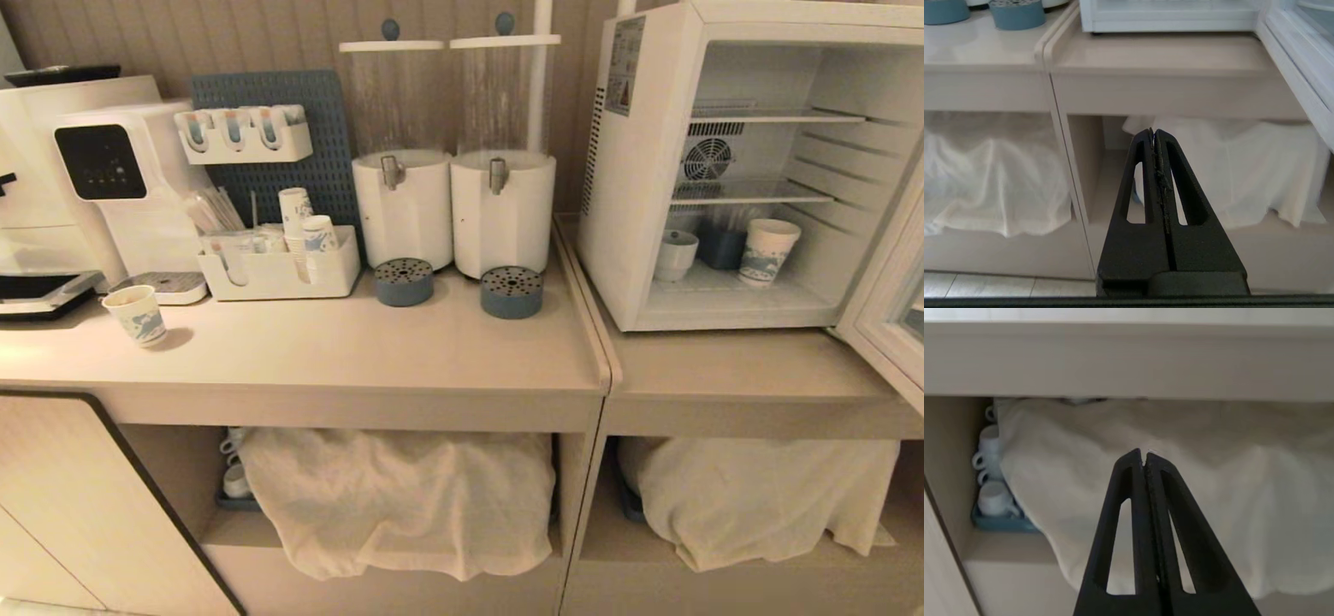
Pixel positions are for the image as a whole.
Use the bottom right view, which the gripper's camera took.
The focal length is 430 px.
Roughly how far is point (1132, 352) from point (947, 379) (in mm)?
251

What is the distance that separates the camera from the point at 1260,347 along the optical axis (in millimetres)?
528

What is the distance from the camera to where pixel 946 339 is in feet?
1.731

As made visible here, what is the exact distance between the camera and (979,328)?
51.6 centimetres

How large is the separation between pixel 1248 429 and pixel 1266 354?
30.2cm

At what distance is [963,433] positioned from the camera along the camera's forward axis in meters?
0.834

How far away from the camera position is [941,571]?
2.721 feet

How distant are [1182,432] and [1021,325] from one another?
395 mm

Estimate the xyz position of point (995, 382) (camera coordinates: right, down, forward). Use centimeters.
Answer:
(-17.7, -10.6, 56.6)

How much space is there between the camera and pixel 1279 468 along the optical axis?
0.788 meters

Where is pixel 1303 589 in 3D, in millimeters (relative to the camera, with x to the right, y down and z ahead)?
(340, 248, 835)

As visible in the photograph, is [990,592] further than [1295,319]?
Yes

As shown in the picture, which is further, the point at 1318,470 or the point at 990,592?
the point at 990,592

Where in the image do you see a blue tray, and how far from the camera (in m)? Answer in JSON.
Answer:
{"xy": [1002, 523], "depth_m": 0.880}

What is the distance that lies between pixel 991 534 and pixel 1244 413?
0.572m

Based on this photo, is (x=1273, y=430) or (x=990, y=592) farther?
(x=990, y=592)

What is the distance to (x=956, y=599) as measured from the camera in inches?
35.30

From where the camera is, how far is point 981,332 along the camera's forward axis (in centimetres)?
51.8
